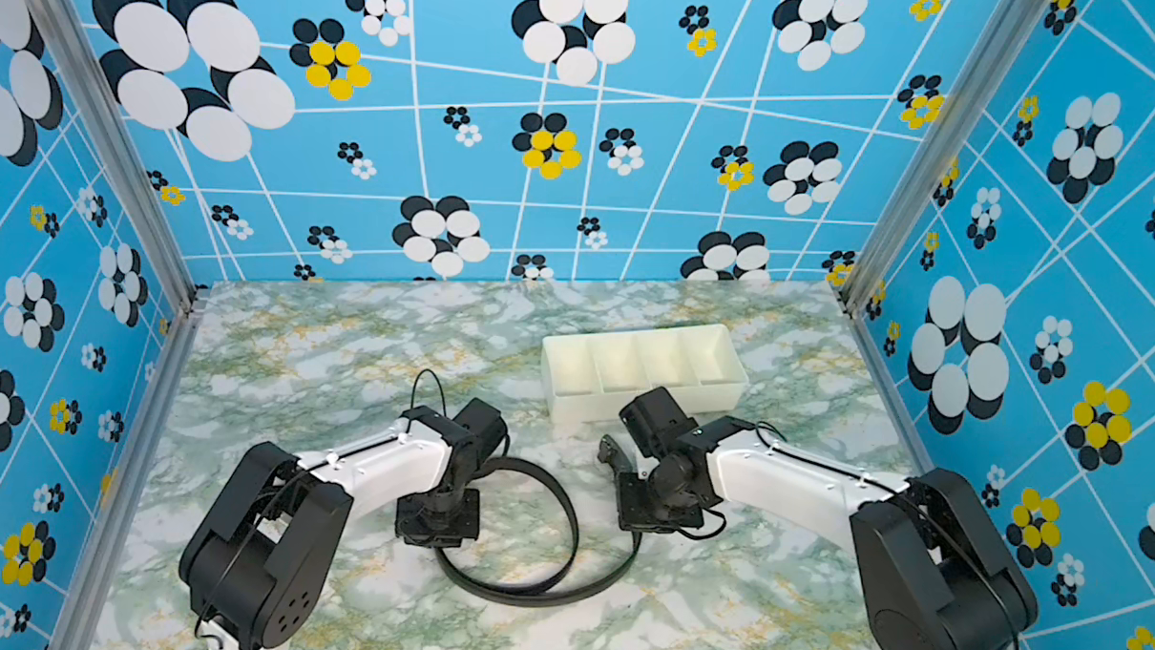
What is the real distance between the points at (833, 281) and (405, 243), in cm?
76.2
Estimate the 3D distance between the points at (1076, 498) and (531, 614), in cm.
64.9
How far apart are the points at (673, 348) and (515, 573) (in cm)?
44.6
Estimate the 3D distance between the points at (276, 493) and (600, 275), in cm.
82.8
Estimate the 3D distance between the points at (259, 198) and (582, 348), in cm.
56.8
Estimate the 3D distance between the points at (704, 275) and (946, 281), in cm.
35.6
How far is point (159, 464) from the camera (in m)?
1.022
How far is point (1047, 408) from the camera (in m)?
0.856
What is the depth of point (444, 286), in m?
1.241
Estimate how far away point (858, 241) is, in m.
1.181
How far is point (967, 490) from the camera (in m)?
0.505
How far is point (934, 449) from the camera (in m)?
1.077
